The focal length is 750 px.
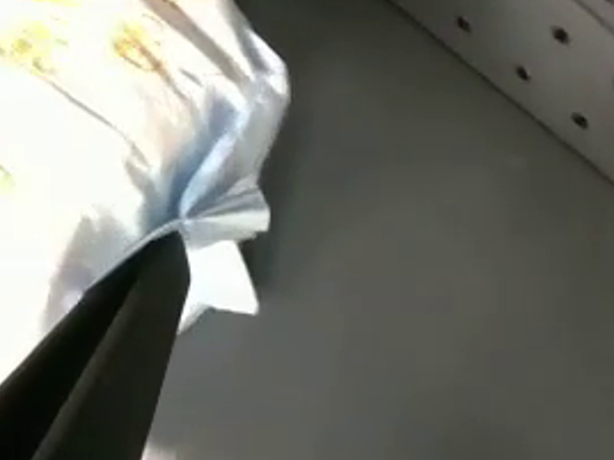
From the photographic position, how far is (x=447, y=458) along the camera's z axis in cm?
22.2

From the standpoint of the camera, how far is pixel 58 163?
0.118 m

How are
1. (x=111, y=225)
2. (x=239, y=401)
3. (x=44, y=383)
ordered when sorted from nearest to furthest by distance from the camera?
(x=44, y=383) < (x=111, y=225) < (x=239, y=401)

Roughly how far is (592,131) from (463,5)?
0.058m

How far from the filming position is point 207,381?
0.214m

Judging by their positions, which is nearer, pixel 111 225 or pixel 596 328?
pixel 111 225

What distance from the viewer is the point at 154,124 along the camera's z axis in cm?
12.1

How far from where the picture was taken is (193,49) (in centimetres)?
12.6

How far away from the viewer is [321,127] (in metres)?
0.238

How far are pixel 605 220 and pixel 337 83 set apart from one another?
10.3 cm

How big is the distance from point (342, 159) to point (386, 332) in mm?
56

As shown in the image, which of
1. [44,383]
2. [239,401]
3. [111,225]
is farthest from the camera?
[239,401]

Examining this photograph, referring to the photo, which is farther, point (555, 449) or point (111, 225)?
point (555, 449)

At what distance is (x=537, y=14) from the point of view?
0.218m

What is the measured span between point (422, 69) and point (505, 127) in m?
0.034

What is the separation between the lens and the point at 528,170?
0.821ft

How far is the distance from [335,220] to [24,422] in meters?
0.151

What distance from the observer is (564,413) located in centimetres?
23.4

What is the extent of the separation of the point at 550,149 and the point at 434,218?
5.1cm

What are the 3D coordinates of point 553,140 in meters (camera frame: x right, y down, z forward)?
(0.085, -0.031, 0.254)

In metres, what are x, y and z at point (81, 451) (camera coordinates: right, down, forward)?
(-0.026, 0.026, 0.090)

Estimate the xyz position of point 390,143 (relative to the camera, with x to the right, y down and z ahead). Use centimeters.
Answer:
(2.7, -2.8, 24.3)

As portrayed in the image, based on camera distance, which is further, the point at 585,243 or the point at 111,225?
the point at 585,243
